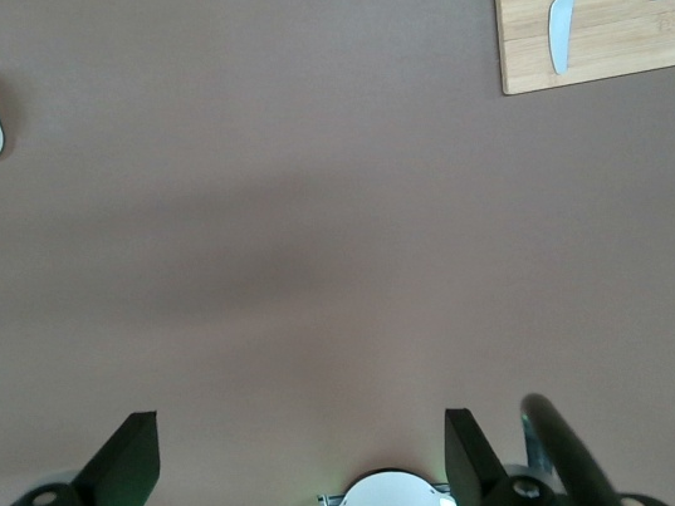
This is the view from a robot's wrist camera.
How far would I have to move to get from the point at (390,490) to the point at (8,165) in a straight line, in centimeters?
63.3 cm
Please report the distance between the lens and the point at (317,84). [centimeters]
53.1 cm
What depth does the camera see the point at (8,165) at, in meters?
0.556 m
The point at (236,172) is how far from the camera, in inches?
22.1 in
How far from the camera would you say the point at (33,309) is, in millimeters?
613 mm
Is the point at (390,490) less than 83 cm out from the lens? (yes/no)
yes
